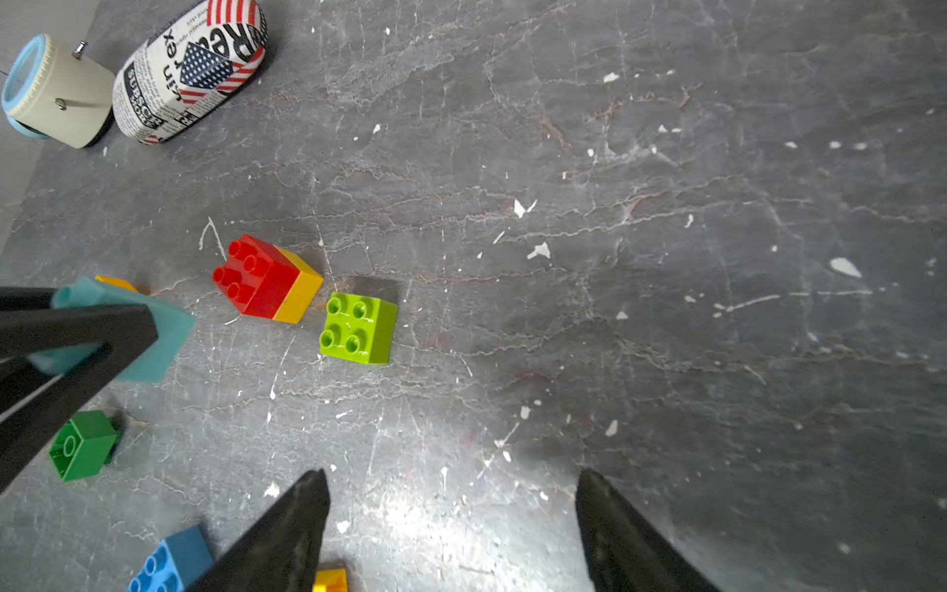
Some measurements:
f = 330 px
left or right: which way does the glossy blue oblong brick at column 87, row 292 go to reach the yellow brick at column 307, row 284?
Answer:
right
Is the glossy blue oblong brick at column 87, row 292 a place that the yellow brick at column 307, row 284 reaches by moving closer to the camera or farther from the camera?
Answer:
closer
